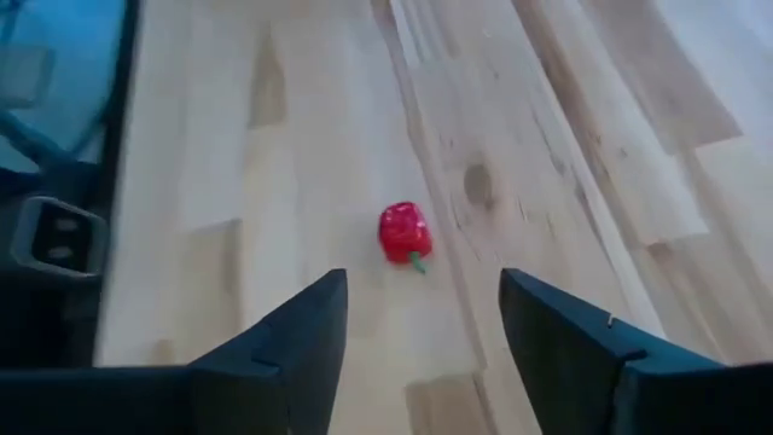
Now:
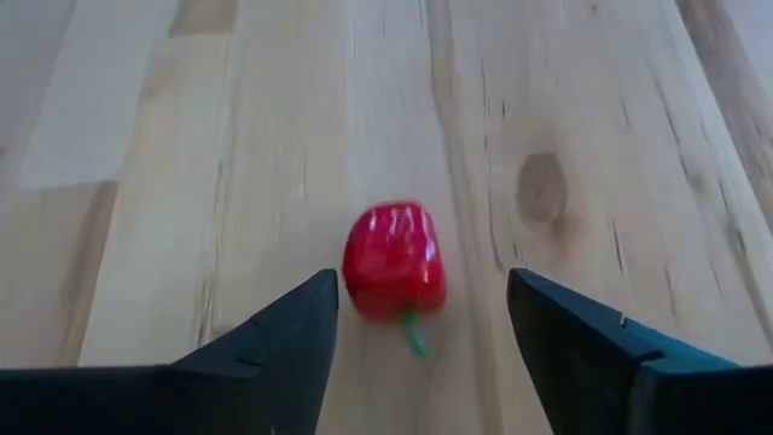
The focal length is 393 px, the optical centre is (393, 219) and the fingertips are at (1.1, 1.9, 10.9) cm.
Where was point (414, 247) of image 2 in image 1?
[412, 223]
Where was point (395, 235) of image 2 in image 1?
[402, 219]
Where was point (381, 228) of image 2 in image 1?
[394, 217]
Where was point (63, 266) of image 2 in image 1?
[220, 269]
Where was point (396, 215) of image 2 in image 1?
[401, 210]
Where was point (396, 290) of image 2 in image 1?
[406, 245]
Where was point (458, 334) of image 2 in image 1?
[442, 264]
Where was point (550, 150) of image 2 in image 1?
[480, 162]
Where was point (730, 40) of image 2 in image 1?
[574, 88]
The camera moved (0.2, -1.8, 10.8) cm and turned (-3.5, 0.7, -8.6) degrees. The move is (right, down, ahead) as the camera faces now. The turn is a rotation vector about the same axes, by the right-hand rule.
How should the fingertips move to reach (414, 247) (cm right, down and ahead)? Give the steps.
Same point in image 1: (412, 223)
Lens distortion: small
Corrected for the turn = (412, 223) rotated by (3.5, -0.7, 8.6) degrees = (408, 202)
Shift in y = 202 - 247 = -45 px
Pixels from centre = 202 - 219 = -17 px
Depth = (focal length · move down - pixels from centre · move ahead) / shift = (393 · (-1.8) - (-17) · 10.8) / (-45) = (-707.4 - (-183.6)) / (-45) = -523.8 / (-45) = 11.6 cm
Right of the camera = (x - centre x) · depth / focal length = (414 - 393) · 11.6 / 393 = 0.6 cm
Down from the camera = (y - centre y) · depth / focal length = (247 - 219) · 11.6 / 393 = 0.8 cm
From the fingertips = (right, down, depth) - fingertips = (0.6, 0.8, 11.6) - (1.1, 1.9, 10.9) = (-0.5, -1.1, 0.7) cm
Between the fingers? maybe
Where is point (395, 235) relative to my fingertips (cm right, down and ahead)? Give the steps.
Same point in image 1: (402, 219)
Lens distortion: small
Corrected for the turn = (402, 219) rotated by (3.5, -0.7, 8.6) degrees = (399, 196)
Shift in y = 196 - 235 = -39 px
Pixels from centre = 196 - 219 = -23 px
Depth = (focal length · move down - pixels from centre · move ahead) / shift = (393 · (-1.8) - (-23) · 10.8) / (-39) = (-707.4 - (-248.4)) / (-39) = -459 / (-39) = 11.8 cm
Right of the camera = (x - centre x) · depth / focal length = (395 - 393) · 11.8 / 393 = 0.1 cm
Down from the camera = (y - centre y) · depth / focal length = (235 - 219) · 11.8 / 393 = 0.5 cm
From the fingertips = (right, down, depth) - fingertips = (0.1, 0.5, 11.8) - (1.1, 1.9, 10.9) = (-1.0, -1.4, 0.9) cm
Between the fingers? maybe
